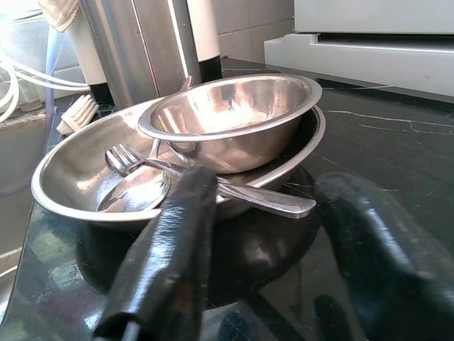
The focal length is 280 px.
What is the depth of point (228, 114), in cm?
23.0
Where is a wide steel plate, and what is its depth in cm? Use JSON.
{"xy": [57, 177], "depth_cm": 17.9}
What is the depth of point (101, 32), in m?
0.29
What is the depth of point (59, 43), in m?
0.46
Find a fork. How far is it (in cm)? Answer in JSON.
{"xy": [127, 160], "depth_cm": 22.2}
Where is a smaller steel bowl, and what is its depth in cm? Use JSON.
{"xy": [228, 121], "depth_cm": 22.8}
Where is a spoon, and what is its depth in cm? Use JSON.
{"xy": [135, 192], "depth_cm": 18.5}
